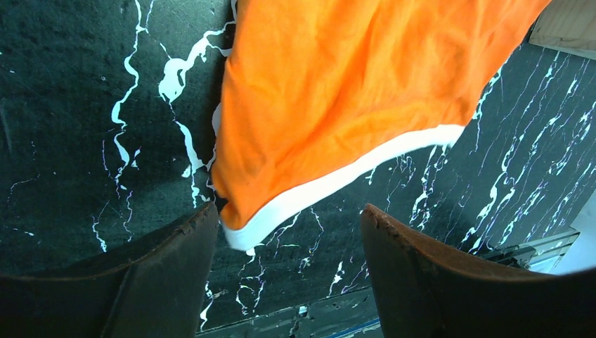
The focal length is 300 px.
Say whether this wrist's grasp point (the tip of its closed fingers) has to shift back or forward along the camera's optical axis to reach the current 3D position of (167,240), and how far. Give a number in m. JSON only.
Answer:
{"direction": "back", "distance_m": 0.056}

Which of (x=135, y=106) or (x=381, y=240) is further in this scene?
(x=135, y=106)

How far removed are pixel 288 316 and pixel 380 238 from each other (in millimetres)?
199

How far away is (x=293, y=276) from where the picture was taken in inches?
9.97

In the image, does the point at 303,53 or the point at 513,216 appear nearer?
the point at 303,53

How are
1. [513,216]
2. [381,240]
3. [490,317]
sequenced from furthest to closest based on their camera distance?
[513,216], [381,240], [490,317]

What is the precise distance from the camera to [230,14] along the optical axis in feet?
0.461

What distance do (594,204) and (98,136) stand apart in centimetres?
85.1

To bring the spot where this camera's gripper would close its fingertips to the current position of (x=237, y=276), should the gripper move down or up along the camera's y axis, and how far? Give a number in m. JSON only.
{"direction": "down", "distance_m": 0.059}

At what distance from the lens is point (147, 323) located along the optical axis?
7.8 centimetres

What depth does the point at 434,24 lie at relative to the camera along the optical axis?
0.585 ft

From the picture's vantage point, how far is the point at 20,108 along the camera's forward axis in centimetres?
12.0

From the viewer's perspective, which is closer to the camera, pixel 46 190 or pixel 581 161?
pixel 46 190

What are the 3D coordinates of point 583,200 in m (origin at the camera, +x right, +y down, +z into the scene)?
(0.545, 0.053, 0.562)

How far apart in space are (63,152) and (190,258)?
81 millimetres

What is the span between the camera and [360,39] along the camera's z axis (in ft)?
0.536

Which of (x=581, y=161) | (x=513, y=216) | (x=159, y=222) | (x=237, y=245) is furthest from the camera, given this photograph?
(x=581, y=161)

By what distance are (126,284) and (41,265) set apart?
0.125m

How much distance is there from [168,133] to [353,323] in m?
0.302

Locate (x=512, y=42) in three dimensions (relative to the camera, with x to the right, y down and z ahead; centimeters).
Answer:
(15.5, -9.1, 21.0)

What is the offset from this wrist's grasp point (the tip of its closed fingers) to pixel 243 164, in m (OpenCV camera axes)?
(-0.024, -0.022, 0.012)

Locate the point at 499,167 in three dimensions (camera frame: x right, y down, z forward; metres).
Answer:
(0.234, -0.005, 0.340)

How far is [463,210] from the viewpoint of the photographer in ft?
1.142

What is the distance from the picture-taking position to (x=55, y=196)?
0.141 meters

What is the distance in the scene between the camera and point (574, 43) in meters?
0.231

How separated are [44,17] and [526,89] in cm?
37.0

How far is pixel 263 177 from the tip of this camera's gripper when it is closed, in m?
0.031
